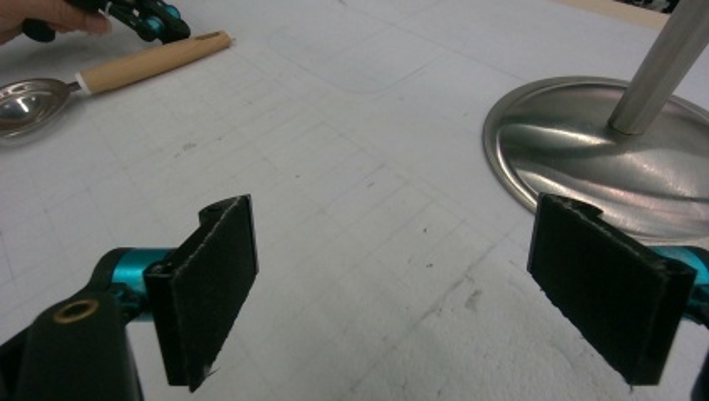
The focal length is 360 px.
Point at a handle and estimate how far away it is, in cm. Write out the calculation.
Location: (154, 62)
Endpoints: (81, 85), (229, 38)
Apparent span = √((229 − 81)² + (85 − 38)²) = 155 px
True span ≈ 12.3 cm
Depth = focal length × true span / apparent span = 360 × 12.3 / 155 = 28.6 cm
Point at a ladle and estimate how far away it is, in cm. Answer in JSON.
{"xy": [32, 97], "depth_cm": 27.8}
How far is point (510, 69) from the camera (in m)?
0.27
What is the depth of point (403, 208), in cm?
19.5
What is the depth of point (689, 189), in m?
0.18
